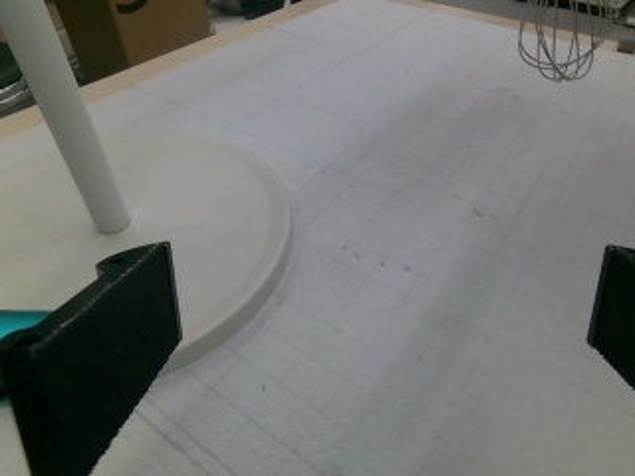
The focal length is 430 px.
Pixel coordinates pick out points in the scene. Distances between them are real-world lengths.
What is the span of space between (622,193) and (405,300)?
203mm

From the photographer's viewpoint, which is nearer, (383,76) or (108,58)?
(383,76)

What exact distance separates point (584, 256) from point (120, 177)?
305mm

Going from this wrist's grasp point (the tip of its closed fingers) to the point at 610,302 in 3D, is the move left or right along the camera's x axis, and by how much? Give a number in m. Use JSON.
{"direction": "right", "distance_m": 0.038}

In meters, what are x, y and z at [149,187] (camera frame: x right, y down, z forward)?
(-0.109, -0.033, 0.288)

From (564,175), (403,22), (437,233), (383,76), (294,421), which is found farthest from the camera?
(403,22)

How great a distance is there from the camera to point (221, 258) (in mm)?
243

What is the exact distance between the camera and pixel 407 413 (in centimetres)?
18.9

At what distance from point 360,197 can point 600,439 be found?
0.630 feet

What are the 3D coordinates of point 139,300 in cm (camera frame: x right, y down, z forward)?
(-3.3, 1.2, 8.1)

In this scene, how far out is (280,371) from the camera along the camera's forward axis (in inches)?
8.04

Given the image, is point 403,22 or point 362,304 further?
point 403,22

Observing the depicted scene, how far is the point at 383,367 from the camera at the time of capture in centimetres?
20.5

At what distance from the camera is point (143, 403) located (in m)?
0.193

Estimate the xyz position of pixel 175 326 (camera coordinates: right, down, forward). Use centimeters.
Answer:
(-3.1, 1.9, 9.5)

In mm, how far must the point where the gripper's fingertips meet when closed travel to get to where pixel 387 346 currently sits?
113

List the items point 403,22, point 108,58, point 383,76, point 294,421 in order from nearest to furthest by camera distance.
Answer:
point 294,421 < point 383,76 < point 403,22 < point 108,58

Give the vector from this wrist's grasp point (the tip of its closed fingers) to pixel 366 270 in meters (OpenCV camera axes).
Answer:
(0.013, 0.012, 0.138)

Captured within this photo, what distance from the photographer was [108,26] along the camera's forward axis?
1.291 meters

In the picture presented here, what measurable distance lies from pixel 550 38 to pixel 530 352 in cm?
49.4

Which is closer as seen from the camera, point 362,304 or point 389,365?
point 389,365

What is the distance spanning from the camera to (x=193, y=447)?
0.589 feet

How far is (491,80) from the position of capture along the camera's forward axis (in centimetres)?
44.6

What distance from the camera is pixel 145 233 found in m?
0.257

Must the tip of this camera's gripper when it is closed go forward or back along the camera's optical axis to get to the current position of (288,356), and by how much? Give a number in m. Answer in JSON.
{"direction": "forward", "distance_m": 0.097}

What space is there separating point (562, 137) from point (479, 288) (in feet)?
0.676

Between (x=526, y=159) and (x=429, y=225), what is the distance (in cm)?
12.4
